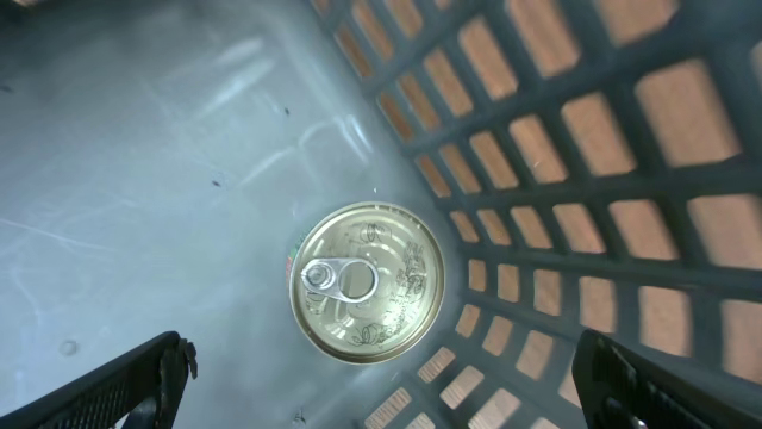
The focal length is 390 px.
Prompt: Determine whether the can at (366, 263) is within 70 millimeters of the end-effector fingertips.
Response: No

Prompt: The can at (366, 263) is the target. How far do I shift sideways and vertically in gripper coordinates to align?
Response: 8 millimeters to the left, 44 millimeters down

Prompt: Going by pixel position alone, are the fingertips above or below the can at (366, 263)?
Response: Below

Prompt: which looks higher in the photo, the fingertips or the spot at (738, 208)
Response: The spot at (738, 208)

